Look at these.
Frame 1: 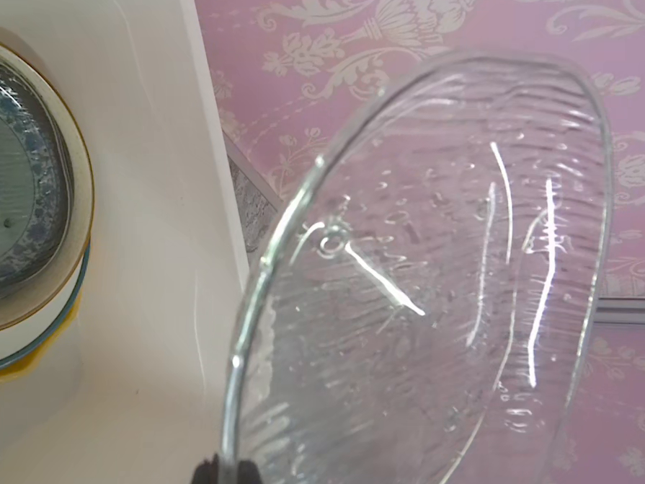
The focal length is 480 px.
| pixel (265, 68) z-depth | 54.2 centimetres |
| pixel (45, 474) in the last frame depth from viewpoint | 31.8 centimetres |
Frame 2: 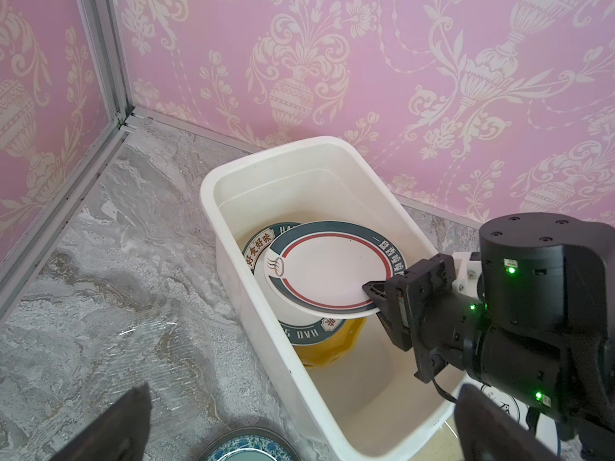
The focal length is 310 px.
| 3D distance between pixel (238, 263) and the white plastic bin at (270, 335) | 7.3 centimetres |
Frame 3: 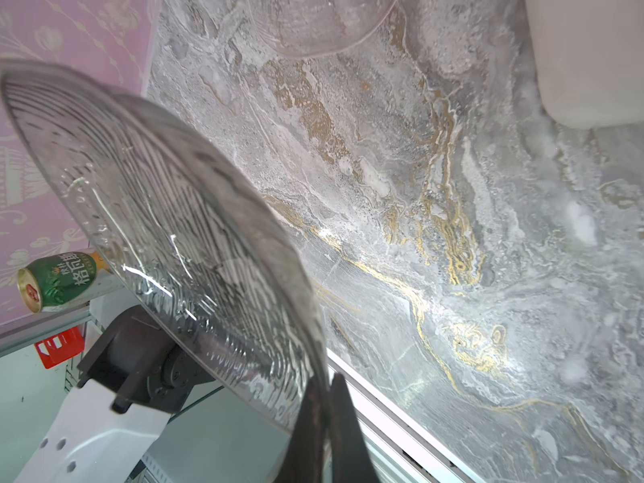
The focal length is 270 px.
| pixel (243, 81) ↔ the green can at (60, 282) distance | 31.4 centimetres |
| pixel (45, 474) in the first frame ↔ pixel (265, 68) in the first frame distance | 42.4 centimetres |
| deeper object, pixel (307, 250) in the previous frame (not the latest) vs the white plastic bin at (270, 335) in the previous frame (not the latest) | pixel (307, 250) in the previous frame (not the latest) |
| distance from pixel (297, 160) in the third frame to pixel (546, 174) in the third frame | 20.9 centimetres |
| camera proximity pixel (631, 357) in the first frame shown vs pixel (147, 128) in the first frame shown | pixel (147, 128) in the first frame shown |
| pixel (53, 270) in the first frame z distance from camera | 30.9 centimetres |
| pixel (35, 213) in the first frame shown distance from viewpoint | 30.9 centimetres |
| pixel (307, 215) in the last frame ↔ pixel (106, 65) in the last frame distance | 34.4 centimetres |
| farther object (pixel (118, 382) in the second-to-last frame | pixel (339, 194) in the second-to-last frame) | pixel (339, 194) in the second-to-last frame |
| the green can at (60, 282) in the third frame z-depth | 33.2 centimetres |
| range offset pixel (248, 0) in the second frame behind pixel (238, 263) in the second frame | 14.3 centimetres |
